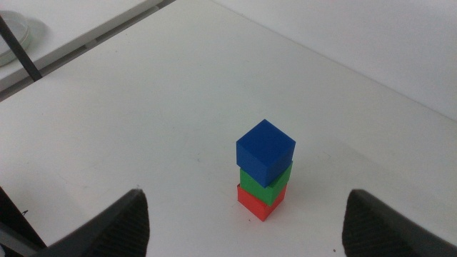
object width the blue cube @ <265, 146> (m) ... 0.067
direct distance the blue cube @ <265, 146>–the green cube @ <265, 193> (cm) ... 7.2
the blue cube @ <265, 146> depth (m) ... 0.371
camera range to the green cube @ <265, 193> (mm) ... 408
